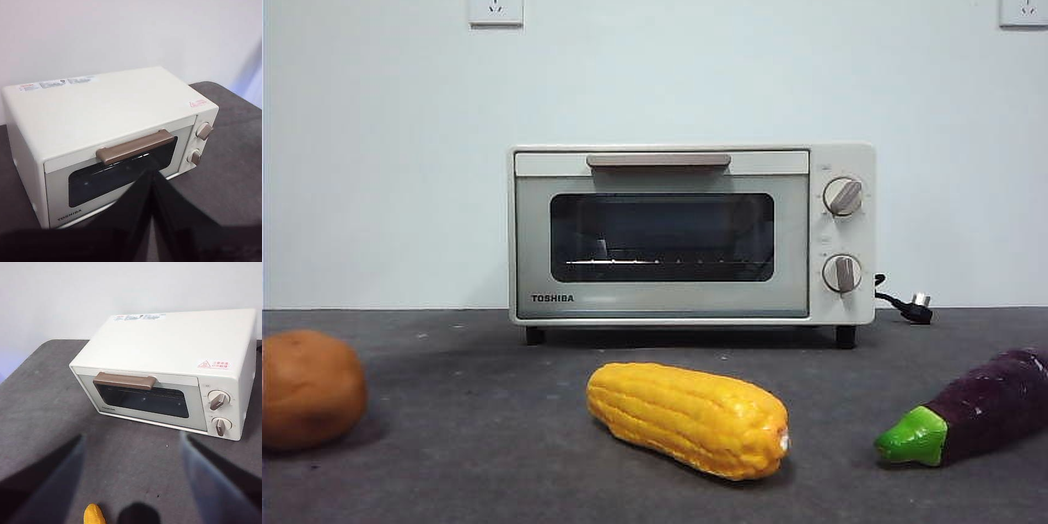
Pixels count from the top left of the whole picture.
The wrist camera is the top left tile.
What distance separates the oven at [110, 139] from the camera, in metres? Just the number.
0.390

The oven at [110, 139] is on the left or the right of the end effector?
left

